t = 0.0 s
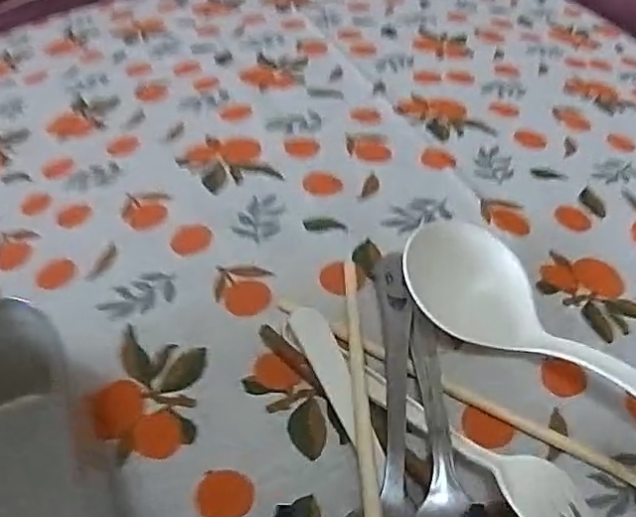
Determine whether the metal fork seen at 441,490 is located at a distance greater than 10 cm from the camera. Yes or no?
yes
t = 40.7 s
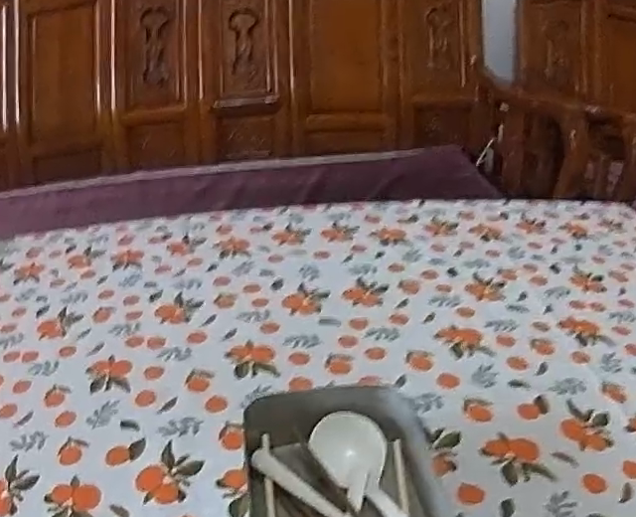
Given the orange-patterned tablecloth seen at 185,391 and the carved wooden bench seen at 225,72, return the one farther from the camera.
the carved wooden bench
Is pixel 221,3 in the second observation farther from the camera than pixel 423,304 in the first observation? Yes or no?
yes
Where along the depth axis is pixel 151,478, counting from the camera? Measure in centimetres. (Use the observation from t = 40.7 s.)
44.0 cm
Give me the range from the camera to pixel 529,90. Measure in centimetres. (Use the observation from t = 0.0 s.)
41.8 cm
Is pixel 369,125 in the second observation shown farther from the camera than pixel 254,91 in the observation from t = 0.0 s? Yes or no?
yes
